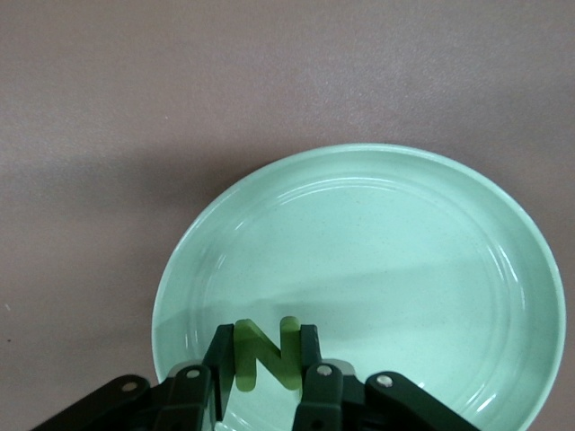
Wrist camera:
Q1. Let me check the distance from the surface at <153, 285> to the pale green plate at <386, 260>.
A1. 126 mm.

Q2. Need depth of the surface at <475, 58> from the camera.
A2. 160 mm.

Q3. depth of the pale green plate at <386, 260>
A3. 181 mm.

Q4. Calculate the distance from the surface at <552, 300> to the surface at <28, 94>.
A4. 268 mm.

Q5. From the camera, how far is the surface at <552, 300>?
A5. 161 mm.

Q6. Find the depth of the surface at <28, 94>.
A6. 167 mm.

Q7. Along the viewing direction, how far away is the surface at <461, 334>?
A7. 188 mm.

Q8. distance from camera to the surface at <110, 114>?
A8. 168 mm.

